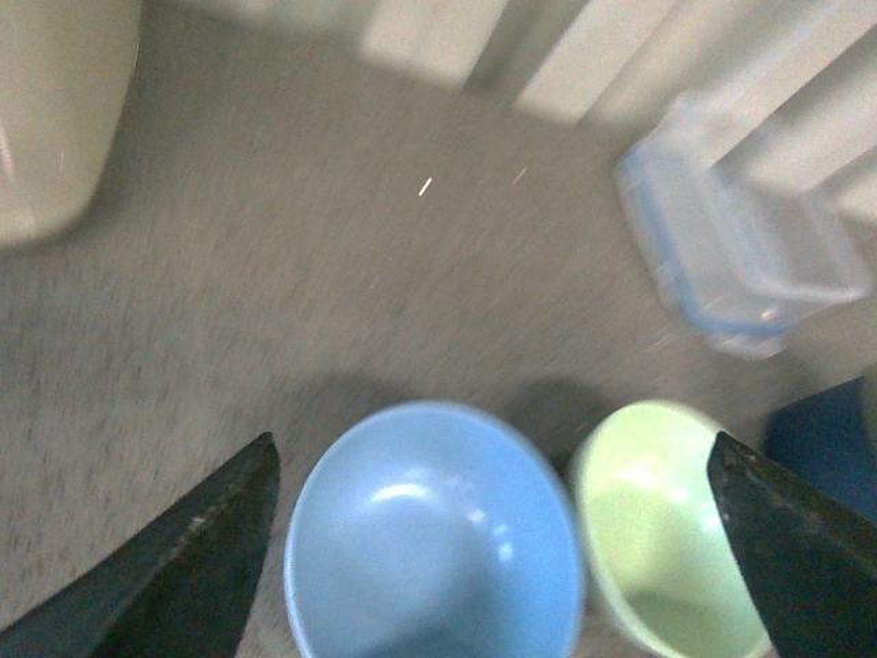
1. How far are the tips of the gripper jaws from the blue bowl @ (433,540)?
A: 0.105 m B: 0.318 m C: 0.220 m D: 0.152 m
C: 0.220 m
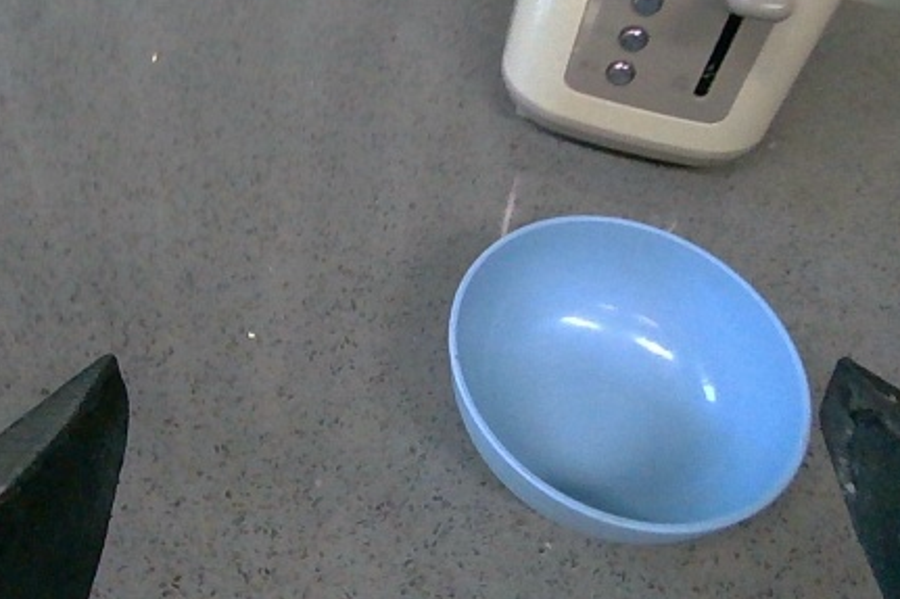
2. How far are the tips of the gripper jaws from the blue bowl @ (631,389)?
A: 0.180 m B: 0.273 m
B: 0.273 m
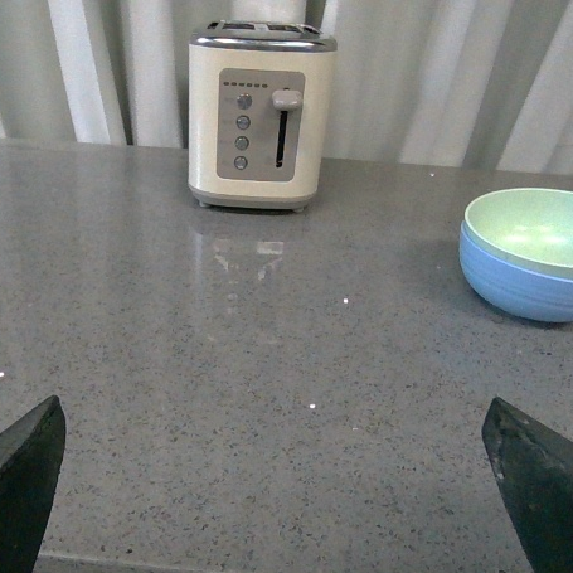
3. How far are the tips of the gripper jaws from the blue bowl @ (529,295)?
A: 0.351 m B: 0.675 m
A: 0.351 m
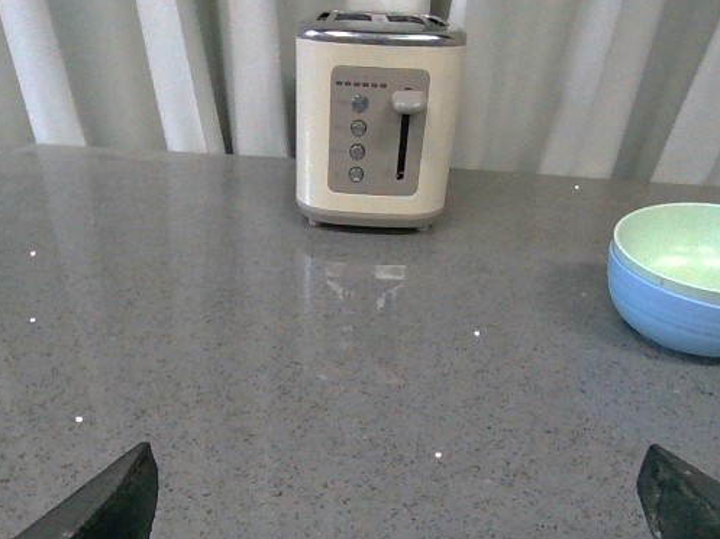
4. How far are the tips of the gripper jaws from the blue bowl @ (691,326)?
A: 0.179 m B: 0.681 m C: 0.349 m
C: 0.349 m
